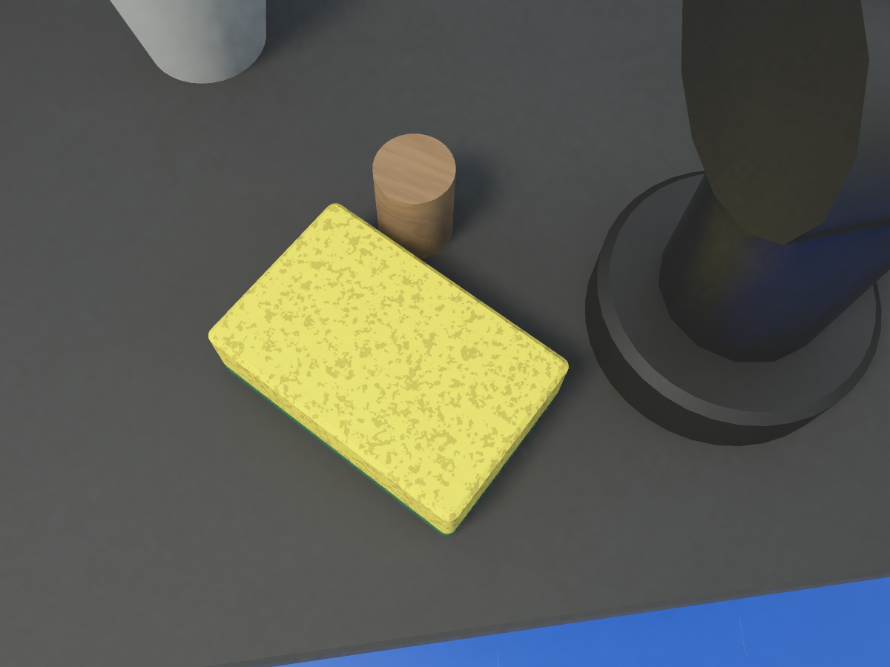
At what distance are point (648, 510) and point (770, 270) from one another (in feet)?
0.370

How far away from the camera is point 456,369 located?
1.009ft

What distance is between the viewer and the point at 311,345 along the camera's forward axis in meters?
0.310

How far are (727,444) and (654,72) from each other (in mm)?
184

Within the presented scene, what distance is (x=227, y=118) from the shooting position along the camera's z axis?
389 millimetres

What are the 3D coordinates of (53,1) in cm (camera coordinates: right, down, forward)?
(-19.1, -16.2, 41.4)

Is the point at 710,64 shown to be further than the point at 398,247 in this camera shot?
No

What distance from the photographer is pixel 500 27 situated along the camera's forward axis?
0.414 meters

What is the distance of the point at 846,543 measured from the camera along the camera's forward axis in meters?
0.320

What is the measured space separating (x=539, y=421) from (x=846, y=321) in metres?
0.121

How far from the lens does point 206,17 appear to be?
352mm

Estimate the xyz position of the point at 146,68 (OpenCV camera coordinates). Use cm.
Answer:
(-14.0, -12.5, 39.9)

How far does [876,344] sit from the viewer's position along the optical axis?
0.317 m

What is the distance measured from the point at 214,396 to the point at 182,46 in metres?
0.154

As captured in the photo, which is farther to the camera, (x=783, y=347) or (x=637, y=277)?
(x=637, y=277)

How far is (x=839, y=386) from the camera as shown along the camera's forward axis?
12.10 inches
